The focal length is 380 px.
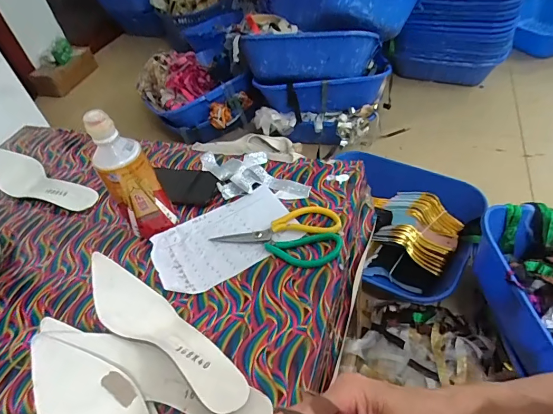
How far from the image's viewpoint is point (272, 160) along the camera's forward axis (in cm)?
69.1

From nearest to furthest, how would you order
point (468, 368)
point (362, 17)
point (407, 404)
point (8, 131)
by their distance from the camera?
1. point (407, 404)
2. point (8, 131)
3. point (468, 368)
4. point (362, 17)

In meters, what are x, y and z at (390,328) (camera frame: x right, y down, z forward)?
(0.336, 0.358, 1.095)

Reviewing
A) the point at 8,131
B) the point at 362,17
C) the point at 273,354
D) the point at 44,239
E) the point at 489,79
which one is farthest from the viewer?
the point at 489,79

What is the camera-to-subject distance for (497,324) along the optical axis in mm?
1033

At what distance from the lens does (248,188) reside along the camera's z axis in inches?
24.55

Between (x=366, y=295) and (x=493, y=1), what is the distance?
1829 millimetres

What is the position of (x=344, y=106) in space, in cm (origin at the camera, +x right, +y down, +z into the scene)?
(32.4, -47.7, 178.5)

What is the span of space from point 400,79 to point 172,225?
190.8 cm

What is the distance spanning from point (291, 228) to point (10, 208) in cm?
51.6

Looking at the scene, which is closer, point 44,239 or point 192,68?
point 44,239

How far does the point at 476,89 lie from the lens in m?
2.21

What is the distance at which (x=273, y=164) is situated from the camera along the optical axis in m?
0.69

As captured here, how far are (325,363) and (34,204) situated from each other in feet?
1.89

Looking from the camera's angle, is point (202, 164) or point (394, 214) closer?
point (202, 164)

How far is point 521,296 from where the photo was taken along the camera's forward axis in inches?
31.95

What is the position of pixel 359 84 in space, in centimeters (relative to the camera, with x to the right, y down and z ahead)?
(36.8, -54.3, 165.4)

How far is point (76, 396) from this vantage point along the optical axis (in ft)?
1.31

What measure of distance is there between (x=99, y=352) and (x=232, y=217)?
25.6 cm

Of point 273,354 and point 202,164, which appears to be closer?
point 273,354

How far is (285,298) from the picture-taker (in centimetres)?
48.8

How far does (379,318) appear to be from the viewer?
1.11 m

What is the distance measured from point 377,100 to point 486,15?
90.8 centimetres
